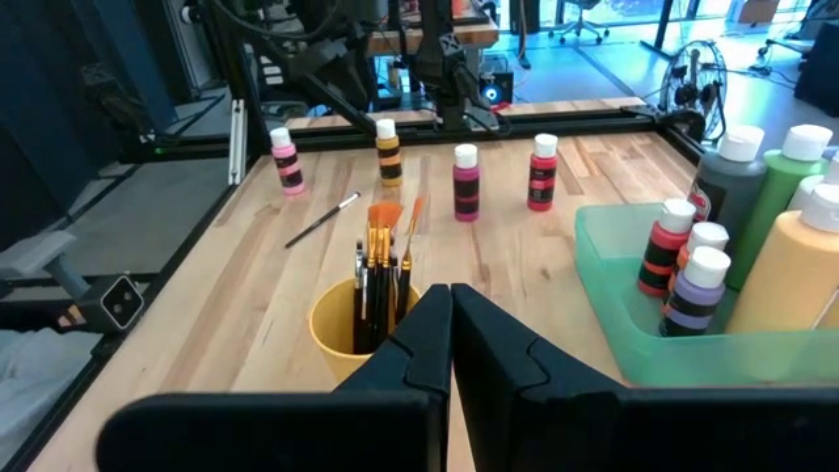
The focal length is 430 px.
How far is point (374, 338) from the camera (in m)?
0.32
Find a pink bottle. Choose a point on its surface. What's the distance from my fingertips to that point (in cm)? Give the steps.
Where the fingertips would meet: at (458, 303), depth ≈ 10.9 cm
Pink bottle: at (282, 159), depth ≈ 62.6 cm
Ahead = object depth − fingertip depth = 62.6 − 10.9 = 51.7 cm
Right of the fingertips ≈ -20.9 cm
Down from the fingertips ≈ -12.4 cm
Straight-line distance = √(ahead² + right² + down²) = √(51.7² + (-20.9)² + (-12.4)²) = 57.1 cm
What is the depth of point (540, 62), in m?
3.97
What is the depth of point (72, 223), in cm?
227.6
